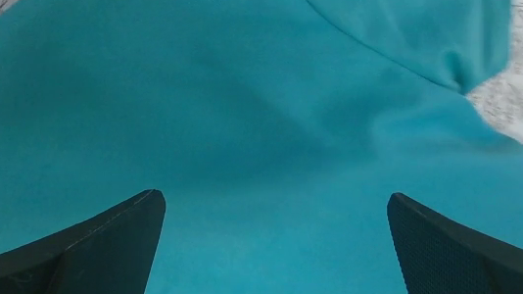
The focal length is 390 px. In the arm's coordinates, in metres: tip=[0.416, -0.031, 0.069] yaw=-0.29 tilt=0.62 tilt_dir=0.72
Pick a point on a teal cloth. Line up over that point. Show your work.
Teal cloth: at (269, 71)
Where the gripper would land: (237, 154)
Offset right in the image ≈ 0.017 m
Offset up in the image ≈ 0.042 m
Image right, in the arm's axes = (cos(yaw), sin(yaw)) = (cos(-0.29), sin(-0.29)) = (0.958, -0.286)
Image up, in the arm's axes = (-sin(yaw), cos(yaw)) = (0.286, 0.958)
Move = offset right × image right + offset up × image up = 0.017 × (0.958, -0.286) + 0.042 × (0.286, 0.958) = (0.028, 0.035) m
New position = tip + move = (0.416, -0.031) + (0.028, 0.035) = (0.444, 0.004) m
Distance to move = √(0.028² + 0.035²) = 0.045 m
Lined up to begin with (within 0.02 m)? 0.045 ≥ 0.02, so no
